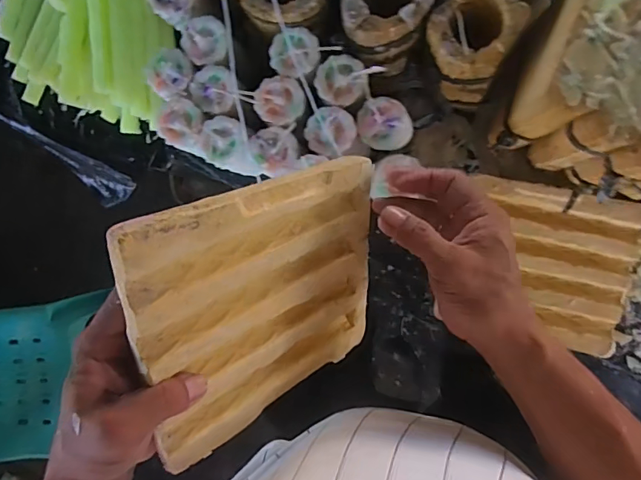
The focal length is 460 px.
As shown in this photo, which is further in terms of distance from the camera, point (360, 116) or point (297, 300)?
point (360, 116)

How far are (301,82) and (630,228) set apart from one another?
1.360 feet

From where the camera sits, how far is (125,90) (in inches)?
23.60

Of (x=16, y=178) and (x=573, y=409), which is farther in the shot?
(x=16, y=178)

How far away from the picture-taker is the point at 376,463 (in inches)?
12.02

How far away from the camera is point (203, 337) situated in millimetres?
311

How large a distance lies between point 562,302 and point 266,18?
0.475 meters

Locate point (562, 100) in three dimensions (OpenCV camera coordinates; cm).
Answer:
(20.2, -11.7, 39.7)

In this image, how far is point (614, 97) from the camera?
1.291 ft

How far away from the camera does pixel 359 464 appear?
307 millimetres

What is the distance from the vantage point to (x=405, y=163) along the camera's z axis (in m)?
0.484

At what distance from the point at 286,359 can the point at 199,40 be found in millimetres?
354

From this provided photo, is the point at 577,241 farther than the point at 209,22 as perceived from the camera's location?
Yes

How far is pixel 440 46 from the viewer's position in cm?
46.4

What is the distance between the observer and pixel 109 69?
1.933 feet

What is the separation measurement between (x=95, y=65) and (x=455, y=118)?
46.8 cm

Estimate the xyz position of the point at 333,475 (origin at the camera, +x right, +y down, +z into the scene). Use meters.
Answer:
(0.008, 0.153, 0.302)

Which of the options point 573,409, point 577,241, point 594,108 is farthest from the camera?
point 577,241

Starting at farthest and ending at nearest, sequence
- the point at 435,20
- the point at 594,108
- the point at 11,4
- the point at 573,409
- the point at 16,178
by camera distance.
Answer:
the point at 16,178 > the point at 11,4 > the point at 435,20 > the point at 594,108 > the point at 573,409

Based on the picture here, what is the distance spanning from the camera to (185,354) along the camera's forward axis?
300 mm

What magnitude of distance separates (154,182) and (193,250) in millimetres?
527

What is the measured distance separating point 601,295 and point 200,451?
50.7 cm

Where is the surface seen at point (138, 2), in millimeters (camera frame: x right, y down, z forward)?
(-231, -302, 576)
